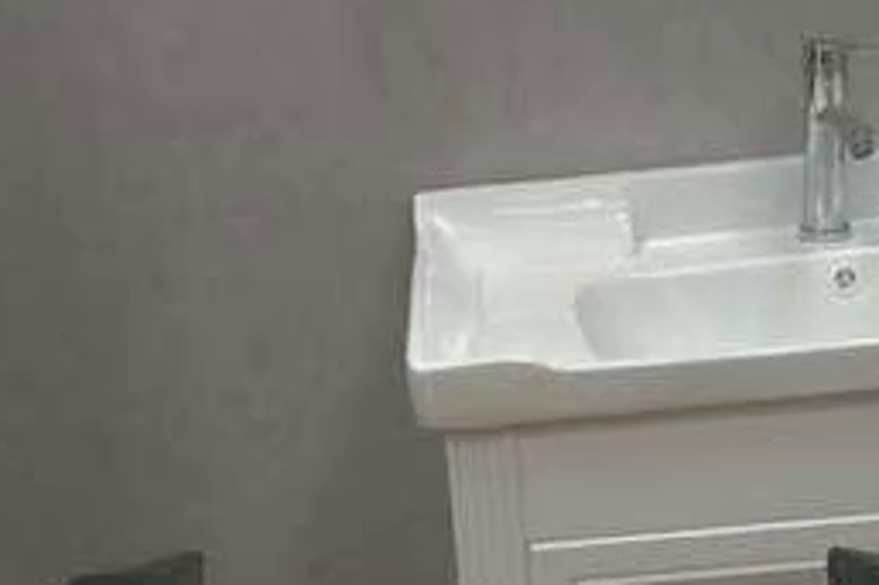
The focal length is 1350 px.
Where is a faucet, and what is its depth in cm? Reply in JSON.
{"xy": [836, 131], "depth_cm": 119.8}
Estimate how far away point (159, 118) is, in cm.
127.4
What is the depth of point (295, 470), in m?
1.368
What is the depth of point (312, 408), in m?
1.352
